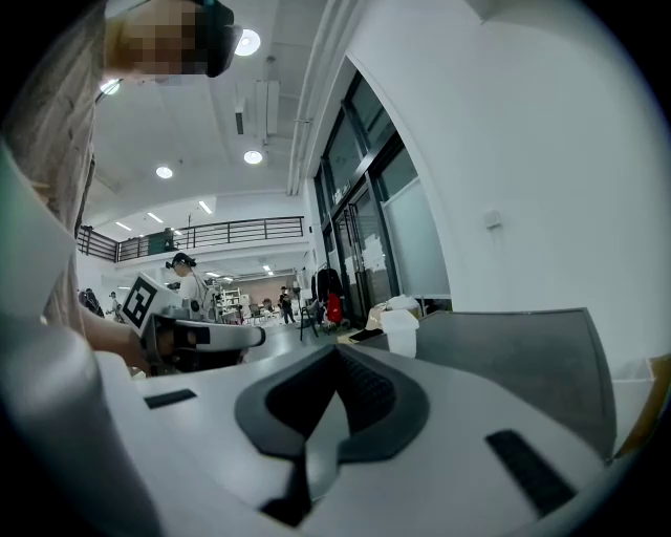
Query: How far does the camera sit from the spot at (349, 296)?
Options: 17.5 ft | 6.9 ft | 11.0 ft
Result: 11.0 ft
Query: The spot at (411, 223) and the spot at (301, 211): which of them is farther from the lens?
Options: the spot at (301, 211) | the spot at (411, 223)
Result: the spot at (301, 211)
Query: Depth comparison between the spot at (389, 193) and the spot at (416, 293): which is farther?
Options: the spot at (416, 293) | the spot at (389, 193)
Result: the spot at (389, 193)
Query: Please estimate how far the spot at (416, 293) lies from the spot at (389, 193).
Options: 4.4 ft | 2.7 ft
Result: 4.4 ft
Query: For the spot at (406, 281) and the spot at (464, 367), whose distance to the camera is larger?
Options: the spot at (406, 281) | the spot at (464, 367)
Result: the spot at (406, 281)
